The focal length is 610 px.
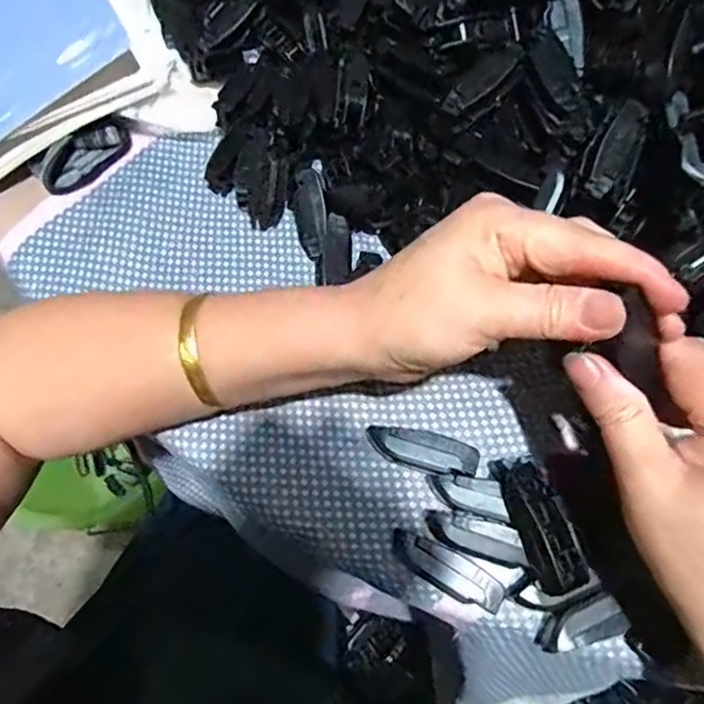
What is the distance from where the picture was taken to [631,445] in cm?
22.4

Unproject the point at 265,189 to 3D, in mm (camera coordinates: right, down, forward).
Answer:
(-50, -95, 350)

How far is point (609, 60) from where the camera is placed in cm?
30.2

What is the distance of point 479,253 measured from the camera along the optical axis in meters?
0.223

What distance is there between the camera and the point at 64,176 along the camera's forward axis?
37.7cm

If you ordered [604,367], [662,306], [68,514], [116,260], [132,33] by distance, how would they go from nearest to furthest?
[662,306] < [604,367] < [116,260] < [132,33] < [68,514]

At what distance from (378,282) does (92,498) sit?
2.281 ft

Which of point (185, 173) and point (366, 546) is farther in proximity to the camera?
point (185, 173)

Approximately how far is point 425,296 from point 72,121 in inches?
10.39

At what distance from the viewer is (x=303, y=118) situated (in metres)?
0.346

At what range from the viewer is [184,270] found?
14.18 inches

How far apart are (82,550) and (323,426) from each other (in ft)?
3.137

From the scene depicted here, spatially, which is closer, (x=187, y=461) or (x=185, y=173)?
(x=187, y=461)

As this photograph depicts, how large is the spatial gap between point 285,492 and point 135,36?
0.311 m

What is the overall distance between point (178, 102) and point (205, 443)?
0.218 metres

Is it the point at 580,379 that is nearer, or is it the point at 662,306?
the point at 662,306

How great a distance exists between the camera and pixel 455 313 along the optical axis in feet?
0.723

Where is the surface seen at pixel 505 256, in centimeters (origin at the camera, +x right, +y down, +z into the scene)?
(5.6, -3.5, 22.4)

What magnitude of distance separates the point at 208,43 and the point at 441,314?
0.279 meters

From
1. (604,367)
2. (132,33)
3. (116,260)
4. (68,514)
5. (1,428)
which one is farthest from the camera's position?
(68,514)

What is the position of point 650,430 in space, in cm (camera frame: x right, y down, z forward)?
(10.9, 2.9, 22.2)

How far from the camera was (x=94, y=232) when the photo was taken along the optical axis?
364 millimetres

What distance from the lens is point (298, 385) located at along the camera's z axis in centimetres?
26.8
